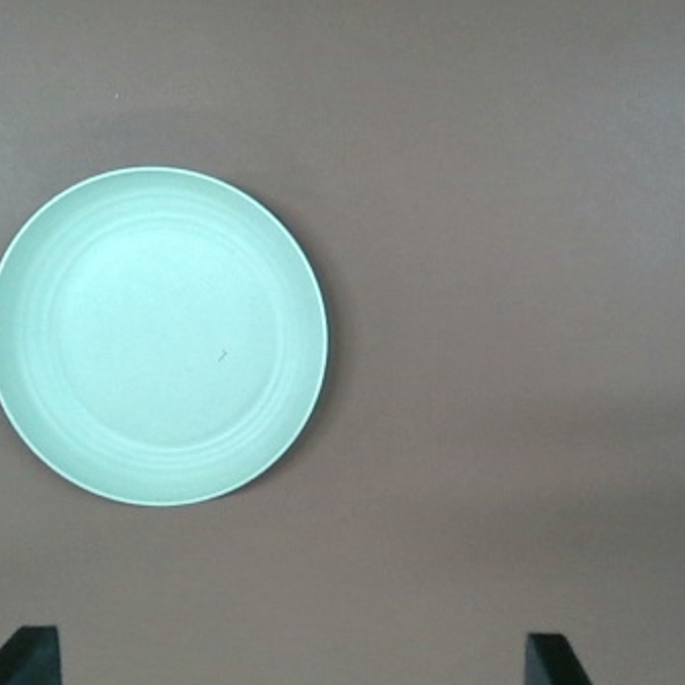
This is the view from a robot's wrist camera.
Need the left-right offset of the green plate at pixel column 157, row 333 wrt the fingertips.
11.9 cm to the left.
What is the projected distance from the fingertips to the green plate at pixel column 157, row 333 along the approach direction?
38.6 cm.
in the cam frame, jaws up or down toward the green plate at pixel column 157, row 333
Up.
